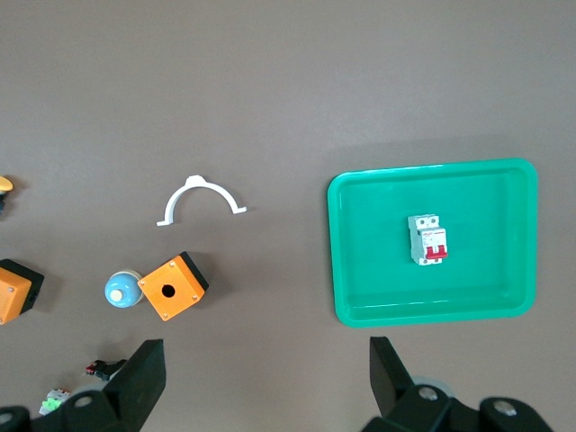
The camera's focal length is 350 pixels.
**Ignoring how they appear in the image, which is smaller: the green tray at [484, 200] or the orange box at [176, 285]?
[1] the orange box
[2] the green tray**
[1]

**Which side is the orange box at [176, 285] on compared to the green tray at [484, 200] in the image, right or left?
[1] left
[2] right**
[1]

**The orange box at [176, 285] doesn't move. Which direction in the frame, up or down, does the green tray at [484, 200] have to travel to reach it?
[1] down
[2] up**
[1]

